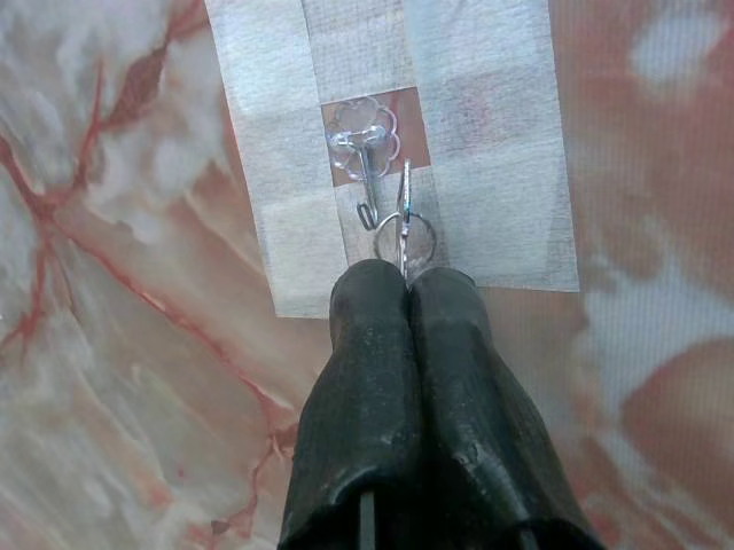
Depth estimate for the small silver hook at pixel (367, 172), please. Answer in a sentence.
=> From the viewpoint of this photo, the small silver hook at pixel (367, 172) is 134 mm away.
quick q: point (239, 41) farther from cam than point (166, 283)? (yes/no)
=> No
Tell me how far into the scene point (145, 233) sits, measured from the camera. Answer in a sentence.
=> In camera coordinates, point (145, 233) has a depth of 185 mm.
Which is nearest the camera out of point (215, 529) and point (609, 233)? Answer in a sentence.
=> Of point (215, 529) and point (609, 233), the shallower in depth is point (609, 233).
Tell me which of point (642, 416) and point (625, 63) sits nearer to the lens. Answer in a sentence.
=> Between point (642, 416) and point (625, 63), the one closer to the camera is point (625, 63).
